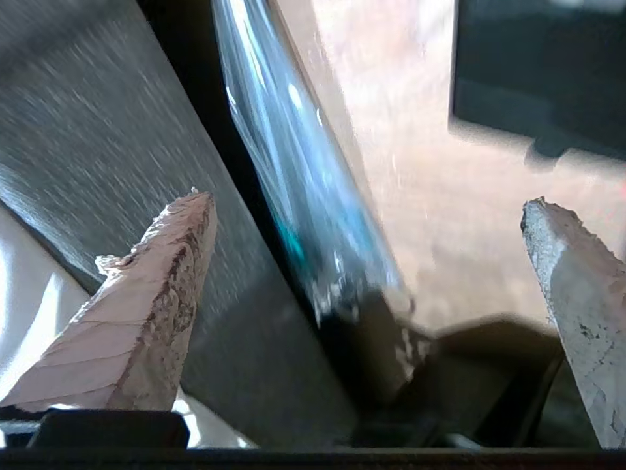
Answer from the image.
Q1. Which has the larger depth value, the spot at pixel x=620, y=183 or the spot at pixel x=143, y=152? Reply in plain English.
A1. When the spot at pixel x=620, y=183 and the spot at pixel x=143, y=152 are compared by camera distance, the farther is the spot at pixel x=143, y=152.

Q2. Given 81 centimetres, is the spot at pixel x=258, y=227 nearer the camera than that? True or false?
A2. True

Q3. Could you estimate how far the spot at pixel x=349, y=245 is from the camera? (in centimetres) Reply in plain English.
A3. The scene depth at the spot at pixel x=349, y=245 is 63.3 centimetres.

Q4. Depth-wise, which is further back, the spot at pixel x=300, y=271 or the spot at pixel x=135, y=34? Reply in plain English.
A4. Comparing the spot at pixel x=135, y=34 and the spot at pixel x=300, y=271, the more distant object is the spot at pixel x=300, y=271.

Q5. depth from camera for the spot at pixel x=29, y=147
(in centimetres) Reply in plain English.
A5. The spot at pixel x=29, y=147 is at a depth of 37.6 centimetres.

